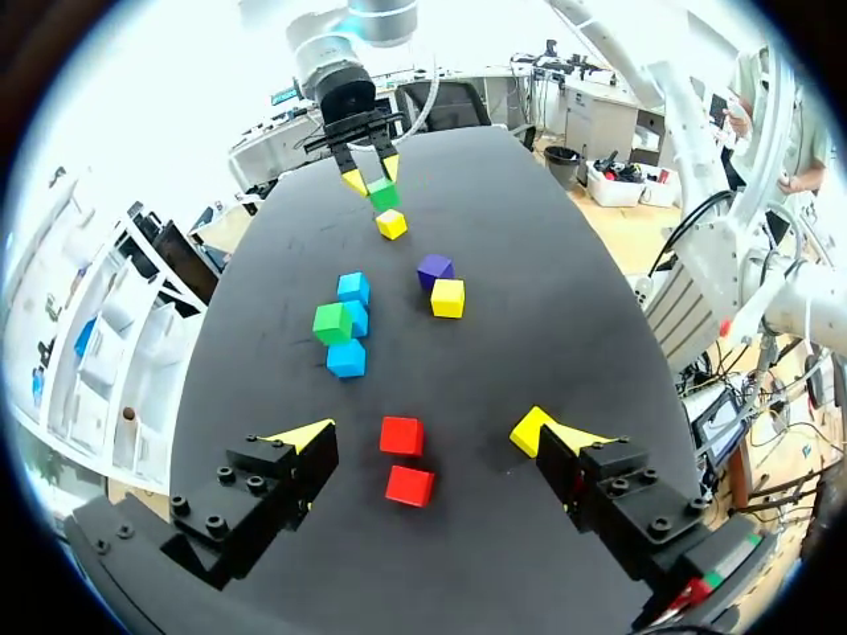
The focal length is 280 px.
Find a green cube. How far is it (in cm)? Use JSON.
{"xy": [334, 320], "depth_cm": 25.5}
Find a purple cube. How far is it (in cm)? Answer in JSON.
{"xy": [433, 267], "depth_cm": 31.3}
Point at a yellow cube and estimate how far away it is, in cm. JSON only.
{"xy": [447, 291], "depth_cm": 29.2}
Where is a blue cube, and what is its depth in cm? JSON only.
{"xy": [346, 357], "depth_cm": 26.6}
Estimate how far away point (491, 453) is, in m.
0.225
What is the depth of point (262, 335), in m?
0.339
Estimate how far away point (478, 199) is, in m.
0.432
